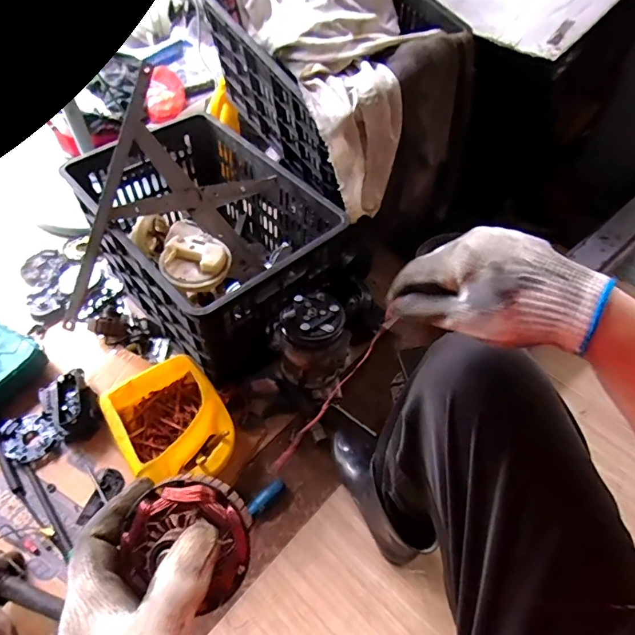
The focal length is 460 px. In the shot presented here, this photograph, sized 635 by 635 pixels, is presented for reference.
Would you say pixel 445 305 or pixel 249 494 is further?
pixel 249 494

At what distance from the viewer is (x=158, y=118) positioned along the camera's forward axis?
1293 mm

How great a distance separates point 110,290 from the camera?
103.0 centimetres

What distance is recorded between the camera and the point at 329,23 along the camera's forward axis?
0.833m

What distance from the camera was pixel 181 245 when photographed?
31.62 inches

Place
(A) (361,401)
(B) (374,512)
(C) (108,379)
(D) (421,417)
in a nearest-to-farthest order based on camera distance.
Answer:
1. (D) (421,417)
2. (B) (374,512)
3. (C) (108,379)
4. (A) (361,401)

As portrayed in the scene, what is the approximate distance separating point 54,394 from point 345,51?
0.818 metres

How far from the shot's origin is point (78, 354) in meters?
0.957

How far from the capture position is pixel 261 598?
28.30 inches

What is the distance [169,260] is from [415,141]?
495mm

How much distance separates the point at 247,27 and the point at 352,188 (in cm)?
44.3

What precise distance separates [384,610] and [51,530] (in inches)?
22.07

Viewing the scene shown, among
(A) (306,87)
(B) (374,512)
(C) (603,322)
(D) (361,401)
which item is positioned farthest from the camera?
(D) (361,401)

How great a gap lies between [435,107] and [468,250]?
2.120 ft

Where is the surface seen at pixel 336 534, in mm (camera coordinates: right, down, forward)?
(33, 370, 784)

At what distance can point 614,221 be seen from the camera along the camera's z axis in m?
1.052

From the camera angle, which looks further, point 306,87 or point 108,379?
point 108,379

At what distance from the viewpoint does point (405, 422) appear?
45.0cm

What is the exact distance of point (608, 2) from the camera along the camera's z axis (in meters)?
0.890

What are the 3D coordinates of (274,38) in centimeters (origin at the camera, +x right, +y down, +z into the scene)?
(-8.4, -54.1, 89.1)

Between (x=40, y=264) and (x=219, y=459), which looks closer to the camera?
(x=219, y=459)

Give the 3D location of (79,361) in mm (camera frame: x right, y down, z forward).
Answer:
(-488, 91, 945)

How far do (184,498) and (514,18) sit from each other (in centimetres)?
101.4
